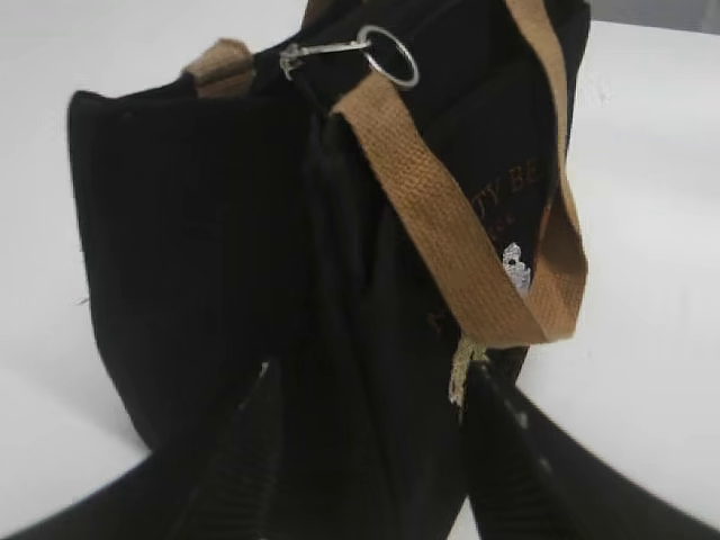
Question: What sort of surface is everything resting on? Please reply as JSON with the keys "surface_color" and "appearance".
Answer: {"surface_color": "white", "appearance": "plain and smooth"}

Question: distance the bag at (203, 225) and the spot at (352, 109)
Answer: Around 5.8 cm

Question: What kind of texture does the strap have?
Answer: It has a coarse, woven texture like webbing.

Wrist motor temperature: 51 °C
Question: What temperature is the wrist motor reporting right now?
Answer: The wrist motor is reporting 51 °C.

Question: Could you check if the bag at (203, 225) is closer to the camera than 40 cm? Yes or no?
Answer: Yes

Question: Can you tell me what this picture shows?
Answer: A black fabric bag with tan woven straps and a metal ring and clasp lies on a plain white surface, with the dark tips of a gripper in front of it.

